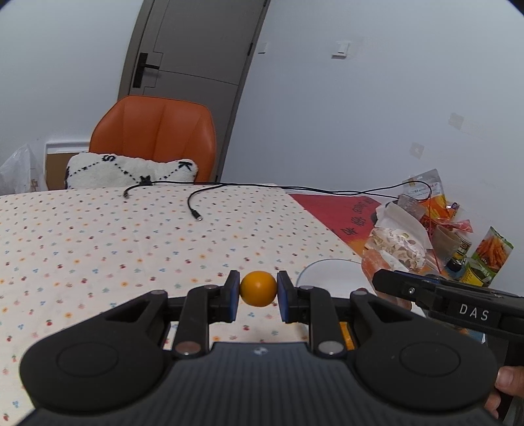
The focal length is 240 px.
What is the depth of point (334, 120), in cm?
104.0
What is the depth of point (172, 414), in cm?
3.5
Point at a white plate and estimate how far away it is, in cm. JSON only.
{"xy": [341, 277], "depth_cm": 33.3}
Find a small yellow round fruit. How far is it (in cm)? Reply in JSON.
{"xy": [259, 284], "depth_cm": 13.4}
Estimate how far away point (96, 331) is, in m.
0.057
